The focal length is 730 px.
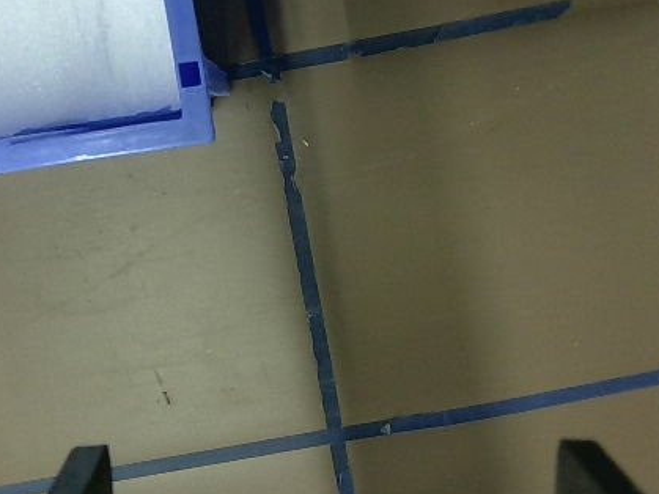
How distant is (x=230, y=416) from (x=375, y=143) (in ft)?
0.643

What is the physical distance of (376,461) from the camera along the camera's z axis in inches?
19.06

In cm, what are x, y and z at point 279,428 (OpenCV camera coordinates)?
(-3.3, 11.6, 47.6)

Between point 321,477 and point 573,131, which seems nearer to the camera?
point 573,131

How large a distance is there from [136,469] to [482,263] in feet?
0.846

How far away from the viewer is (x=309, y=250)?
1.495 ft

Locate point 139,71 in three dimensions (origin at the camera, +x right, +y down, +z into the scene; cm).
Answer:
(-10.7, -9.8, 39.8)

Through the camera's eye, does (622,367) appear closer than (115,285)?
No

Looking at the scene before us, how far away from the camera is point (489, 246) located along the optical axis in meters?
0.463

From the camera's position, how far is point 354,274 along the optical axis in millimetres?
460

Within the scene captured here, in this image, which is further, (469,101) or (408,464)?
(408,464)

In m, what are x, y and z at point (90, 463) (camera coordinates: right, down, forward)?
(-0.045, 0.040, 0.136)

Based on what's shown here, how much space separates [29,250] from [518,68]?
320 millimetres

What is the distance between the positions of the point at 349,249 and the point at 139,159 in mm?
142

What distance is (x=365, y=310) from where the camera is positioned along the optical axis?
46.5 centimetres

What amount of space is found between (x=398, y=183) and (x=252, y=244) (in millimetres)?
98

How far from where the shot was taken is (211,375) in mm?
466

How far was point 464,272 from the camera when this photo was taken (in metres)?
0.465

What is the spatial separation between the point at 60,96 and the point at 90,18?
0.047 m

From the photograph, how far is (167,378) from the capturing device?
1.524ft

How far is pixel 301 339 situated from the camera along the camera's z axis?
0.466 metres
